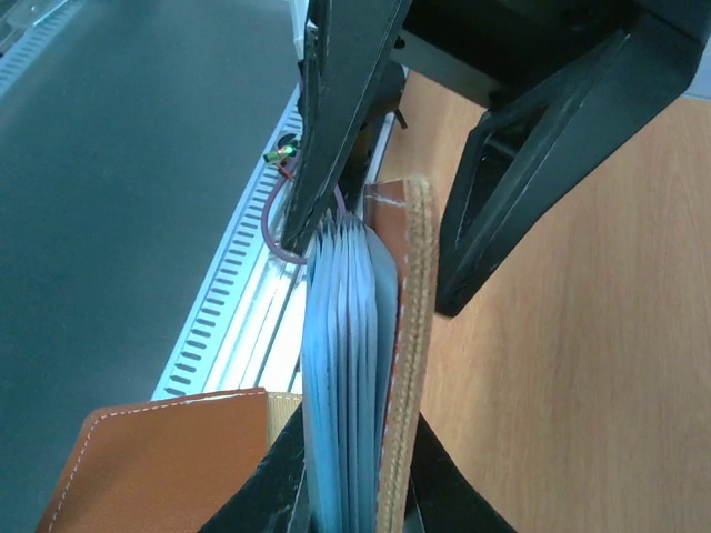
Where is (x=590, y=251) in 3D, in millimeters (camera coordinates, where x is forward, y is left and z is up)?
(456, -250, 12)

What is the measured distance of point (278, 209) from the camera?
45.9cm

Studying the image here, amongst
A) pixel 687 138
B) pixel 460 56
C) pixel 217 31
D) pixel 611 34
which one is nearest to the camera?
pixel 611 34

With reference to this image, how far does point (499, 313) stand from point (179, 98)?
17.69 inches

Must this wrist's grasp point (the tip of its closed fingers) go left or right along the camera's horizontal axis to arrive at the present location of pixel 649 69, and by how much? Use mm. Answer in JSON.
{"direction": "right", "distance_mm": 61}

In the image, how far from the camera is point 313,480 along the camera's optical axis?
0.062 m

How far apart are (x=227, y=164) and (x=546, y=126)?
442 millimetres

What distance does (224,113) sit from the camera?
52.4 cm

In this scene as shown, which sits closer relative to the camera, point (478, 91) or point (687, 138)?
point (478, 91)

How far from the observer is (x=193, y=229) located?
1.483ft

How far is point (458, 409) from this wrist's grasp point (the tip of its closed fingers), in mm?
314

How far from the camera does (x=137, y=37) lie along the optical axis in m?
0.582

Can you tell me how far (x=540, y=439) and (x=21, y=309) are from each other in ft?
1.599

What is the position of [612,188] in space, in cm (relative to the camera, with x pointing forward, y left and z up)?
(49.3, -29.7, 8.6)

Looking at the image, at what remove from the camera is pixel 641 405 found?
38.5 centimetres

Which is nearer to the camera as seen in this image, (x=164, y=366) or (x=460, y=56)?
(x=460, y=56)

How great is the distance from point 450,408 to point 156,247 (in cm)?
32.4

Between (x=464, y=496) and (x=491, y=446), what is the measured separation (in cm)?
35.3

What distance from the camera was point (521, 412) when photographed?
15.00 inches

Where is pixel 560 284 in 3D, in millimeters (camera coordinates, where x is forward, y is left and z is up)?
(437, -209, -22)

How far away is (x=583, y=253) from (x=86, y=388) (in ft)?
1.625

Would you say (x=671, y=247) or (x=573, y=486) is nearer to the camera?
(x=573, y=486)

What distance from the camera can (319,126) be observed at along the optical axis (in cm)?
9.6

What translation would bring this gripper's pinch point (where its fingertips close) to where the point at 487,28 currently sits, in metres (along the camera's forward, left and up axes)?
(0.020, -0.035, 0.096)

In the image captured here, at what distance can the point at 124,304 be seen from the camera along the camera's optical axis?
1.355 ft

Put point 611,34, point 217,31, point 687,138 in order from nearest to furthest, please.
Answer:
point 611,34 < point 687,138 < point 217,31

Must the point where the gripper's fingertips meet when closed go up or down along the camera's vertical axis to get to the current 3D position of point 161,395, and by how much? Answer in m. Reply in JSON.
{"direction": "down", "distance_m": 0.081}
